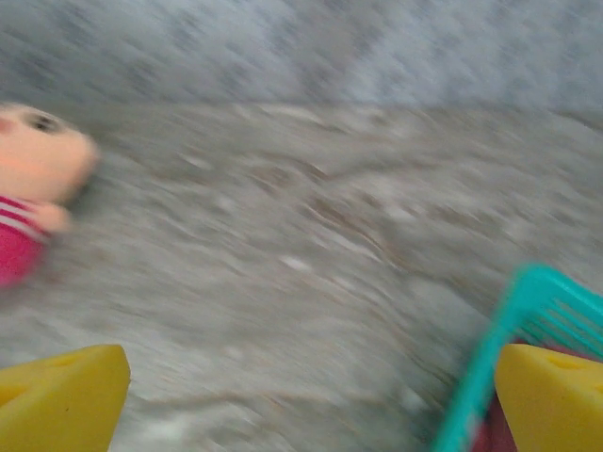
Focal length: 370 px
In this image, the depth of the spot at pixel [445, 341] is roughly 39.7 cm.
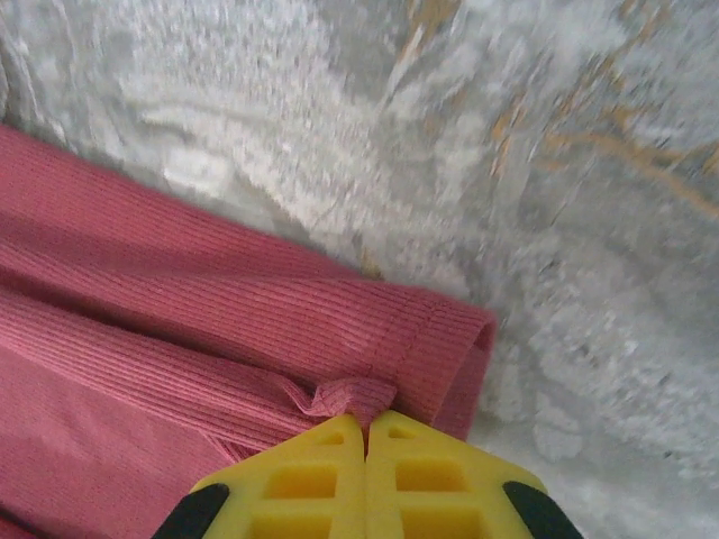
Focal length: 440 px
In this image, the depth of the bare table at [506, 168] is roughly 11.0 cm.
